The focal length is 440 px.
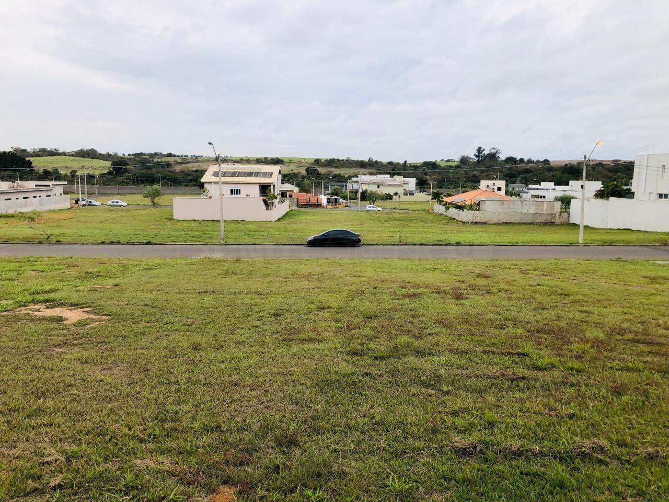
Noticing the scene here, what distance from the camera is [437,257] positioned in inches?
974

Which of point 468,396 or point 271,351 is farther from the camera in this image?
point 271,351

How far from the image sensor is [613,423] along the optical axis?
6035mm

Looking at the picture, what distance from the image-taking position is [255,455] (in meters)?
5.38

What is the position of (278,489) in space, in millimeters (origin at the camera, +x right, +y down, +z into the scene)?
(-605, 2594, 4809)

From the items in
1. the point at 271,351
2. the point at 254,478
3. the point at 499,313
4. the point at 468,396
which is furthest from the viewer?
the point at 499,313

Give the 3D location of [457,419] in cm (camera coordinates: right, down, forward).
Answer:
(171, 234, 616)

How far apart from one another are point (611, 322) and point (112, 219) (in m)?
46.4

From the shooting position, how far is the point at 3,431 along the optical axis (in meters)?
5.77

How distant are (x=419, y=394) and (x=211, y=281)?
11785mm

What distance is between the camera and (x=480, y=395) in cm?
695

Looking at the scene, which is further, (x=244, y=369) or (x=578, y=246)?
(x=578, y=246)

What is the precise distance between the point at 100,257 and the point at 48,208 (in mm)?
45460

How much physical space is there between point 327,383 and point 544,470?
343cm

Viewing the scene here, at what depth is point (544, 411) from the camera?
6.41 meters

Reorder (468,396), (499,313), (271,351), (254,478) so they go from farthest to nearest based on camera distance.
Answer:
(499,313) → (271,351) → (468,396) → (254,478)

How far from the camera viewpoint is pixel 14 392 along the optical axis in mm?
6844

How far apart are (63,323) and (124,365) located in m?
3.95

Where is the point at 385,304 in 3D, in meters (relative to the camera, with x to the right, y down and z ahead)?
(1.54, 1.58, 13.19)

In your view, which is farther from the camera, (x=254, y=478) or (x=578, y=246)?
(x=578, y=246)

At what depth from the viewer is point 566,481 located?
16.0 ft

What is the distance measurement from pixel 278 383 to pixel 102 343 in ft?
14.7

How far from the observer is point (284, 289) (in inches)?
605
